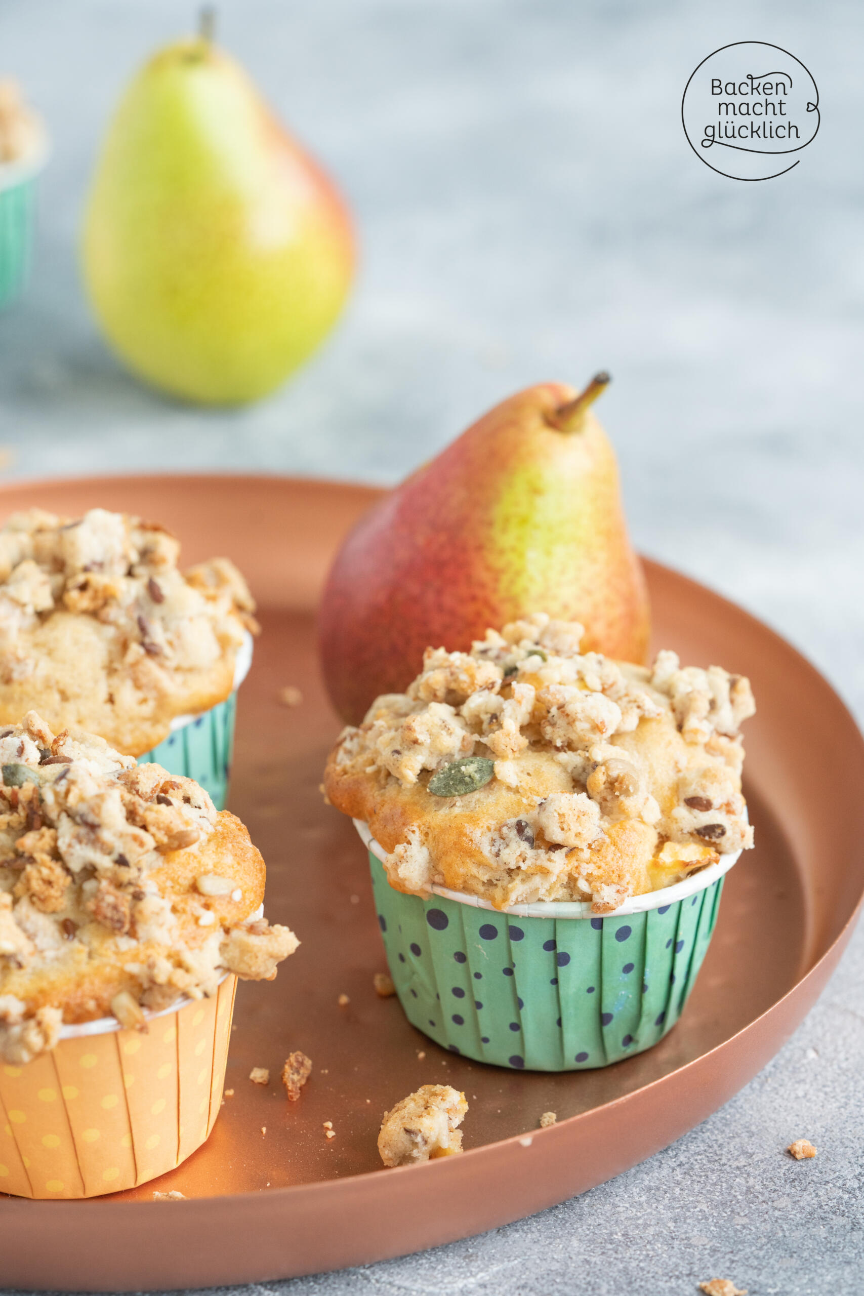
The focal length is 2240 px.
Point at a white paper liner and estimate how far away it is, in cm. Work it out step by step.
Pixel: (577, 905)
Edge pixels: (367, 848), (722, 876)
Span in pixels = sqrt((722 - 367)^2 + (876 - 848)^2) = 356 px
Real span ≈ 6.0 cm
Depth = focal length * real span / span in pixels = 2240 * 6.0 / 356 = 37.8 cm
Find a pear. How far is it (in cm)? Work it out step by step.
Pixel: (211, 234)
Edge pixels: (177, 44), (240, 402)
Span in pixels = sqrt((240 - 177)^2 + (402 - 44)^2) = 364 px
Real span ≈ 10.1 cm
Depth = focal length * real span / span in pixels = 2240 * 10.1 / 364 = 62.2 cm
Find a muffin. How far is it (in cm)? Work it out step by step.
Pixel: (547, 839)
Edge pixels: (527, 1064), (566, 625)
Span in pixels = sqrt((566 - 527)^2 + (1064 - 625)^2) = 441 px
Real span ≈ 7.7 cm
Depth = focal length * real span / span in pixels = 2240 * 7.7 / 441 = 39.1 cm
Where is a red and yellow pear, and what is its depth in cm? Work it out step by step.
Pixel: (486, 550)
Edge pixels: (323, 658), (615, 461)
Span in pixels = sqrt((615 - 323)^2 + (658 - 461)^2) = 352 px
Real span ≈ 7.2 cm
Depth = focal length * real span / span in pixels = 2240 * 7.2 / 352 = 45.8 cm
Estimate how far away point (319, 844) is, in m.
0.46
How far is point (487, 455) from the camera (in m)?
0.46
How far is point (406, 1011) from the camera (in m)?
0.41
